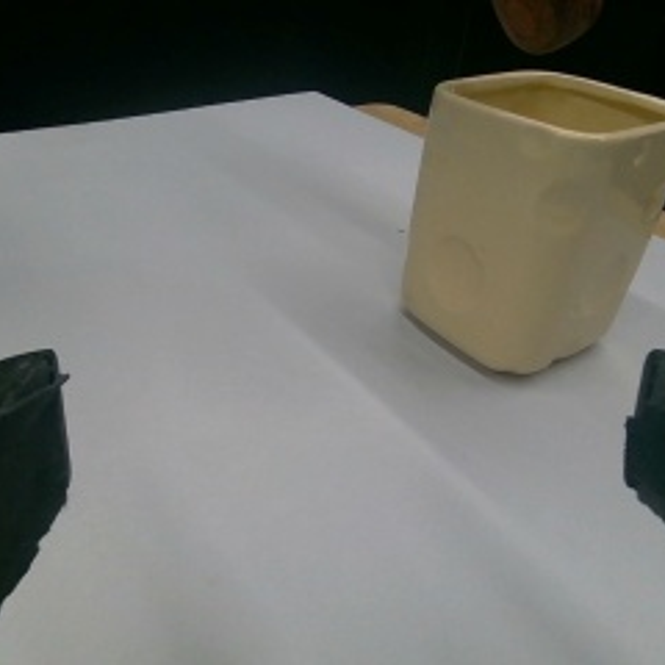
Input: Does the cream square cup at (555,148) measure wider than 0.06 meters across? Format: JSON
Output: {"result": true}
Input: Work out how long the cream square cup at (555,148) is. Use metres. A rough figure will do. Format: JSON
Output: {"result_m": 0.14}
